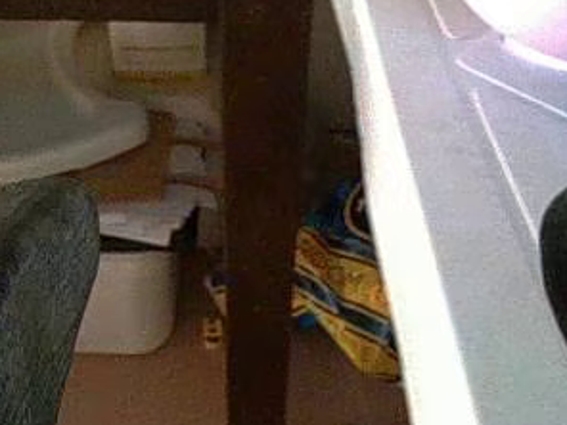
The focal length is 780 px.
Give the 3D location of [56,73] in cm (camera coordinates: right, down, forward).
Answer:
(-30.4, -18.6, 102.6)

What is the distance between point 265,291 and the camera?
2.249 ft

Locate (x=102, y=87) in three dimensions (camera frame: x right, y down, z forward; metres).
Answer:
(-0.238, -0.165, 1.009)

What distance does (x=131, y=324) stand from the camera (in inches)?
39.17

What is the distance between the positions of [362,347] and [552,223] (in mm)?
805

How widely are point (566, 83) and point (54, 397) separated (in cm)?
23.6

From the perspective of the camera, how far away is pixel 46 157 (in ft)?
3.00

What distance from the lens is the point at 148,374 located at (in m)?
1.02

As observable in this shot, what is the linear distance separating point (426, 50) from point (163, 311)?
0.77m

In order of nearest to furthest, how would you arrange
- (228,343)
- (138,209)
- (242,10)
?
(242,10) < (228,343) < (138,209)

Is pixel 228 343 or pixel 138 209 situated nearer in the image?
pixel 228 343

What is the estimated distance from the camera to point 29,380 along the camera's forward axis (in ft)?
0.25

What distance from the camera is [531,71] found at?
28.3cm

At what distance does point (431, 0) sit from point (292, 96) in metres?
0.22

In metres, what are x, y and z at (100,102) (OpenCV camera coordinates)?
(-0.234, -0.140, 0.982)

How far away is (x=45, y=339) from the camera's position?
82mm

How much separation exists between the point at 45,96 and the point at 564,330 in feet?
3.20

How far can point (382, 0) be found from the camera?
1.093 ft

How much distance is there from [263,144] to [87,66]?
1.805 ft

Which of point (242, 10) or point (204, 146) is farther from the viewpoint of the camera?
point (204, 146)

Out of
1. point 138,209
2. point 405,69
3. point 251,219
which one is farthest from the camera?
point 138,209

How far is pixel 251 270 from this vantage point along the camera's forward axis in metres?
0.67

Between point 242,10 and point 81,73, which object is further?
point 81,73
